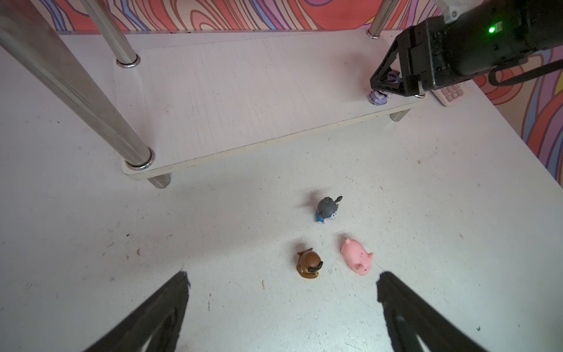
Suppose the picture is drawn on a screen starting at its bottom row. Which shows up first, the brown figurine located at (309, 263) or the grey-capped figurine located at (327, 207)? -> the brown figurine
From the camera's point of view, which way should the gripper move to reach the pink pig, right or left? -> right
